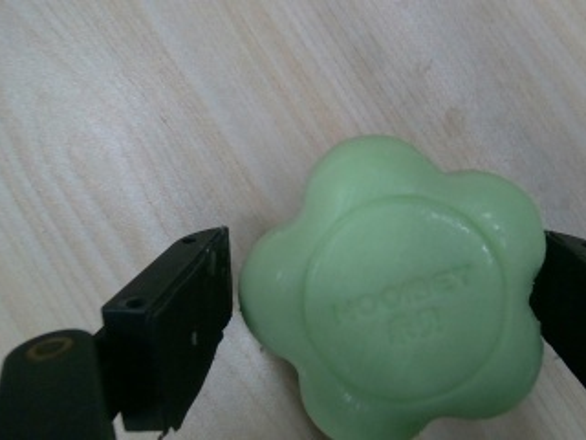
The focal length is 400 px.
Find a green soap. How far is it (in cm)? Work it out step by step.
Location: (387, 281)
Edges: (240, 282), (529, 292)
Span in pixels = √((529 − 240)² + (292 − 282)²) = 289 px
Real span ≈ 5.8 cm
Depth = focal length × real span ÷ span in pixels = 400 × 5.8 ÷ 289 = 8.0 cm
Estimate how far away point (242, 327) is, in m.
0.112
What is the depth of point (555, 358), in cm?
11.3
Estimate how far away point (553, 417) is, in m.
0.113
